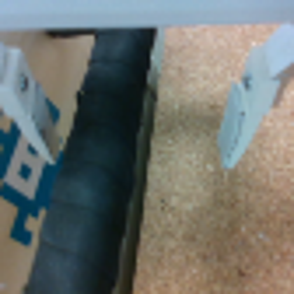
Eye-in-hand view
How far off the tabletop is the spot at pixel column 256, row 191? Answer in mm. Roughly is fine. 0mm.
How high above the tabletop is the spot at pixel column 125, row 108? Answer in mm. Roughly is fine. 150mm.
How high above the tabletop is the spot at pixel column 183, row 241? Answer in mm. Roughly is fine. 0mm.
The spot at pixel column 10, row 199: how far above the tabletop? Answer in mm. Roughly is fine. 120mm.
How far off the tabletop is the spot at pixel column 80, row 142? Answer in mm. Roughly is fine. 157mm.
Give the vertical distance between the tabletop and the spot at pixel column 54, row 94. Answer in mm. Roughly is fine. 114mm.
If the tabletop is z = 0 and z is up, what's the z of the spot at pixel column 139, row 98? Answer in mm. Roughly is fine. 143mm.
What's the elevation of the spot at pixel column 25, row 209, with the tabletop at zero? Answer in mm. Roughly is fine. 108mm.
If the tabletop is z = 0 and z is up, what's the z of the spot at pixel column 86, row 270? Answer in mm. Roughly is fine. 152mm.
